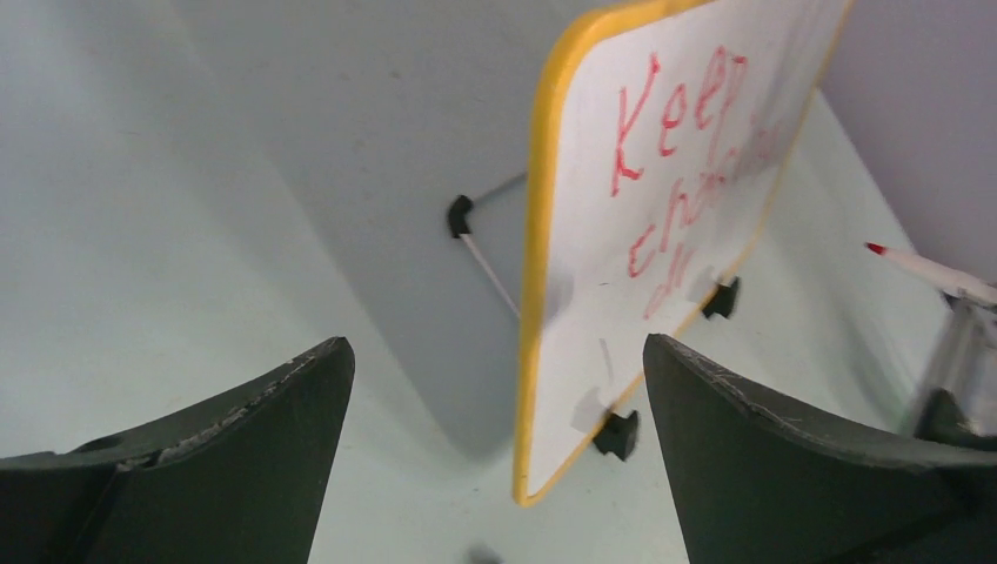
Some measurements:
fingertip-to-red marker seen at x=961, y=284 distance (cm): 20.8
